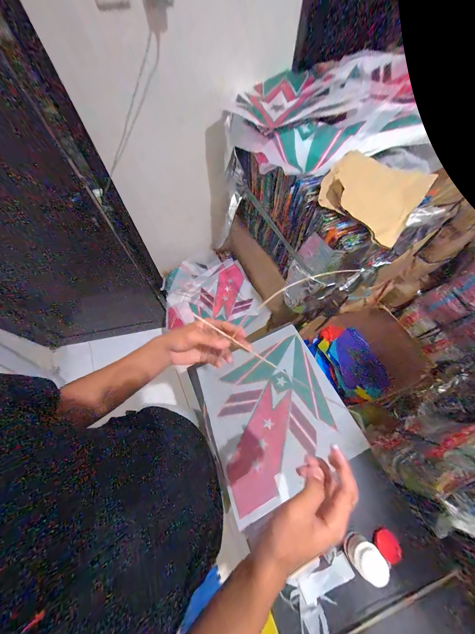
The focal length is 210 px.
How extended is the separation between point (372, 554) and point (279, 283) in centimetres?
91.0

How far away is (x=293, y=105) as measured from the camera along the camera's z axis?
60.6cm

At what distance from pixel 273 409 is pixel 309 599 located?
1.221 feet

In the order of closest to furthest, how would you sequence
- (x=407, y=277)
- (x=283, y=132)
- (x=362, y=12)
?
(x=283, y=132)
(x=362, y=12)
(x=407, y=277)

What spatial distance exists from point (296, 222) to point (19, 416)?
758 millimetres

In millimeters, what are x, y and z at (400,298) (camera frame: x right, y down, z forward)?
(1061, -122, 1366)

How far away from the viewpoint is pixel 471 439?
681 millimetres

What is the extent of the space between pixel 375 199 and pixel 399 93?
1.132 feet

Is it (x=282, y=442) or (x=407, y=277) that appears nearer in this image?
(x=282, y=442)

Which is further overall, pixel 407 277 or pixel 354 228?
pixel 407 277

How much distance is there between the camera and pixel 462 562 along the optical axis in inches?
18.58

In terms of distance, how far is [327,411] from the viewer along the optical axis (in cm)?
62.9

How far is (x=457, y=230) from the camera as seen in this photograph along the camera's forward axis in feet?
3.401

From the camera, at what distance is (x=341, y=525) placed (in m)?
0.237

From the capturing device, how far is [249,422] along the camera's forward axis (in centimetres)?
62.1

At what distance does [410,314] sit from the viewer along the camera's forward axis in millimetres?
1308

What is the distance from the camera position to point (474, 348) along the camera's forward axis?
1.086 metres

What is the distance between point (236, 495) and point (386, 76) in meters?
1.280

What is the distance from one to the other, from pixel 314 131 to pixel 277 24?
3.001 ft

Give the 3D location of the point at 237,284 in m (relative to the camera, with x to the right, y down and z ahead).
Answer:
(0.002, -0.170, 1.108)

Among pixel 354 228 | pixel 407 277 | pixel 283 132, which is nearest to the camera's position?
pixel 354 228

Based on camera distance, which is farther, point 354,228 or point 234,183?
point 234,183

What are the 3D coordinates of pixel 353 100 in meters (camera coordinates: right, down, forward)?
(0.343, -0.641, 0.621)
